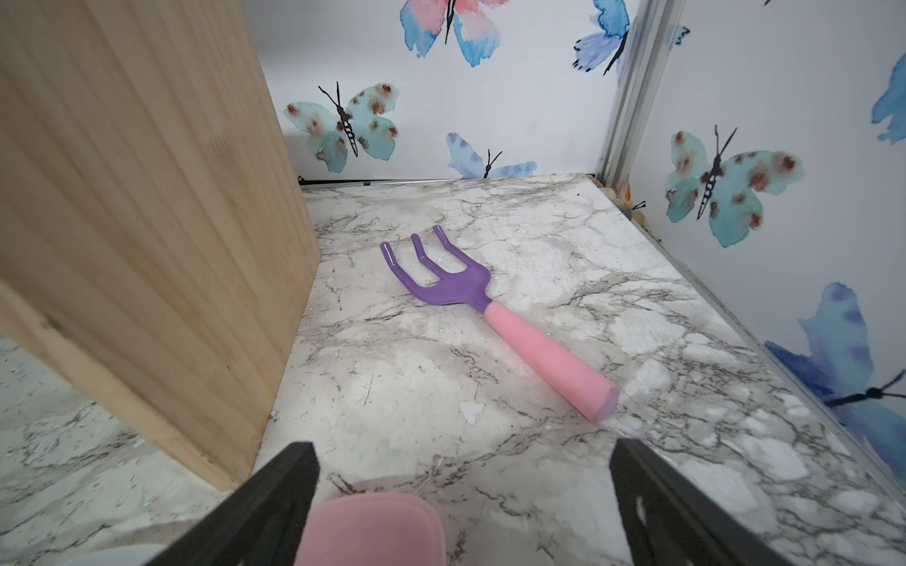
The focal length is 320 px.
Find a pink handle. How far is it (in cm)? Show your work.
Position in the image: (592, 394)
Edges: (537, 372), (562, 346)
Apparent size = √((562 - 537)² + (372 - 346)²) = 36 px
Physical size ≈ 2.3 cm
Distance = focal length · physical size / apparent size = 320 · 2.3 / 36 = 20.4 cm
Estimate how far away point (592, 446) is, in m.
0.19
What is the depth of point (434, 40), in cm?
38.5
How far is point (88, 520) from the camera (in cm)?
16.0
